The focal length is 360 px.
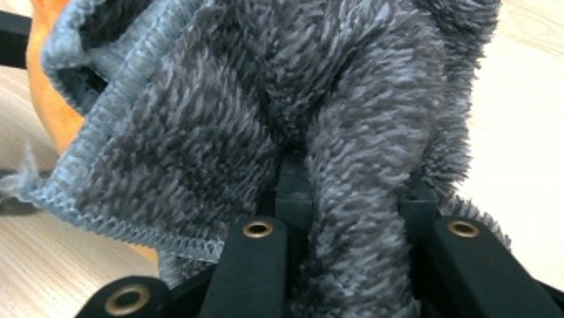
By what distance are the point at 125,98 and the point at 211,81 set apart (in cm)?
1.8

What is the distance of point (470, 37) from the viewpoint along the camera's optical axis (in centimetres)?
8.7

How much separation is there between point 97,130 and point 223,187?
0.032 metres

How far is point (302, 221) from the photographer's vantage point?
8.0 cm

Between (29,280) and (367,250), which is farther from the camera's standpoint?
(29,280)

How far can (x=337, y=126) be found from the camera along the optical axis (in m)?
0.081

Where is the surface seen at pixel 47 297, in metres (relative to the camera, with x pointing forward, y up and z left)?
(0.185, -0.067, 0.114)

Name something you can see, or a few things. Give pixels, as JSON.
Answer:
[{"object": "plush", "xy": [52, 91]}]

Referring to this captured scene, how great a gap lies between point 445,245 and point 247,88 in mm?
55

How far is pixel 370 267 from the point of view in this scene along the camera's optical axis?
0.235 feet

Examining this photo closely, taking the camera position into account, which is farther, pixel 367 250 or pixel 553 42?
pixel 553 42

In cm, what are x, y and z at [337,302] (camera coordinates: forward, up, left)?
(7.2, -2.8, -1.1)

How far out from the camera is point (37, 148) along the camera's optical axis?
0.216 m

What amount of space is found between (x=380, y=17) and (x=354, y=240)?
0.050 metres

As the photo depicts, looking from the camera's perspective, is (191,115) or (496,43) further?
(496,43)

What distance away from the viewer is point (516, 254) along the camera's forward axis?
0.564ft

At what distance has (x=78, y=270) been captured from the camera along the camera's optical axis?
0.188 metres

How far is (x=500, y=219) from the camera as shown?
0.179 m
